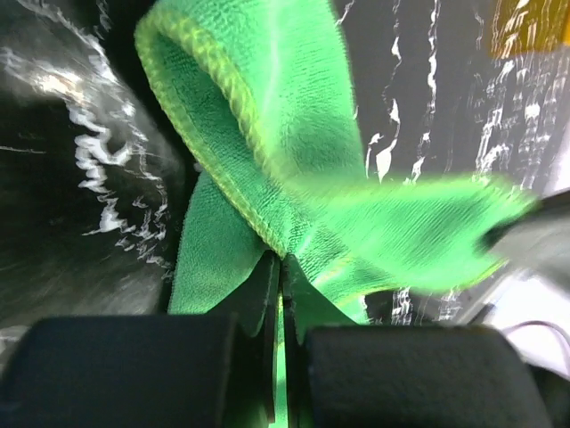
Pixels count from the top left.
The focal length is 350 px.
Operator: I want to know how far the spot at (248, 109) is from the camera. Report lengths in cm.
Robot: Looks like 11.1 cm.
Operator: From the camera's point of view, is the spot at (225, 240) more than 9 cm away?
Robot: yep
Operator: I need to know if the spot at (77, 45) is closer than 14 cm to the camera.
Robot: yep
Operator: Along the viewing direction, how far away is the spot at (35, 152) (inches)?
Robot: That's 3.9 in.
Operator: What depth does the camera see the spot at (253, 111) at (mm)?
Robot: 114 mm or so.
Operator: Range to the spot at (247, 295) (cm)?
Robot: Roughly 9.4 cm from the viewpoint.
